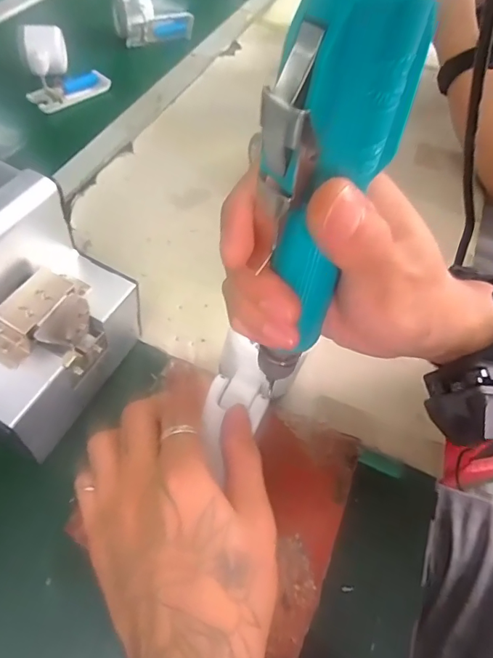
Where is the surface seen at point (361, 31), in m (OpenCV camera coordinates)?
(0.030, -0.078, 0.114)

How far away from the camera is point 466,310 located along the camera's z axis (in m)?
0.224

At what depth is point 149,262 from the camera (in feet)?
1.394

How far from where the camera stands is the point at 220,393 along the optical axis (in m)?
0.299

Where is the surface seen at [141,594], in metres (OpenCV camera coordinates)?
(-0.048, 0.120, 0.211)

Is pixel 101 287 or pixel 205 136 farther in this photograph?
pixel 205 136

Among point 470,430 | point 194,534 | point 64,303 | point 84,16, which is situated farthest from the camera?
point 84,16

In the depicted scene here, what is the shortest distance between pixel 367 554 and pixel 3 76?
121.9cm

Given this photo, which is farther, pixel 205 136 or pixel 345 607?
pixel 205 136

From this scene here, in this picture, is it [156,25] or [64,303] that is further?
[156,25]

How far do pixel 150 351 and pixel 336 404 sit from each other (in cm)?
15.6

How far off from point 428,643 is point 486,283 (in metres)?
0.338

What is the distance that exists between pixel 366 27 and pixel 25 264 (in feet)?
0.807

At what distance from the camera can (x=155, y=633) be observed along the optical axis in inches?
8.07

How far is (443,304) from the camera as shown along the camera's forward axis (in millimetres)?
210

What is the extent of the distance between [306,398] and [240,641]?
191 millimetres

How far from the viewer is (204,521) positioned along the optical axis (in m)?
0.212

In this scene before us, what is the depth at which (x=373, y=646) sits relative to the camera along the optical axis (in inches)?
11.60

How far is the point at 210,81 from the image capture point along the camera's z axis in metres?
0.600

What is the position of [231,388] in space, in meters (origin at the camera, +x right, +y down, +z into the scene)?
(-0.011, 0.039, 0.304)

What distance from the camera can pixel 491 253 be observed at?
600 mm

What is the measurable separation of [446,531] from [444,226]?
0.322m

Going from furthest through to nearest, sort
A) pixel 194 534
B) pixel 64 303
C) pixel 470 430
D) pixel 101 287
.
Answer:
pixel 101 287
pixel 64 303
pixel 470 430
pixel 194 534
